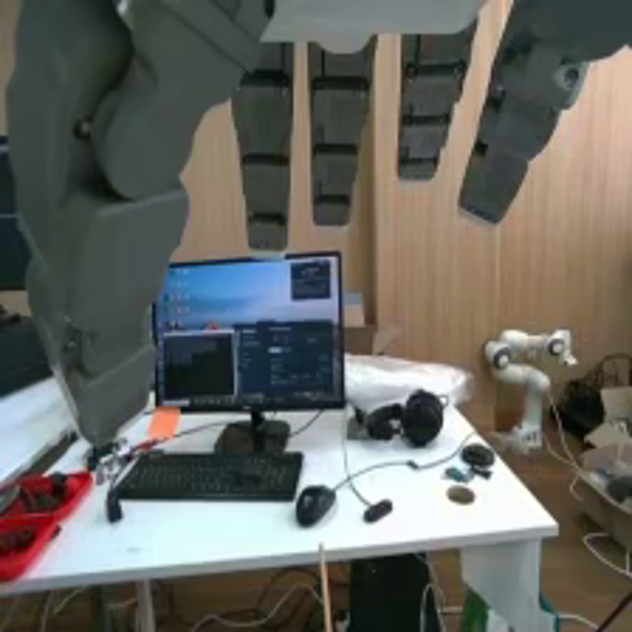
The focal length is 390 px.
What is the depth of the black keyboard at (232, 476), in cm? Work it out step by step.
Real size ≈ 42.2 cm
Edge pixels: (128, 475), (297, 478)
Apparent size = √((297 - 128)² + (478 - 475)²) = 169 px
Distance = focal length × real size / apparent size = 390 × 42.2 / 169 = 97.4 cm
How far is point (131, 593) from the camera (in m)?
1.563
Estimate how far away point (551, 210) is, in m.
2.606
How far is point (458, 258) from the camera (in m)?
2.552
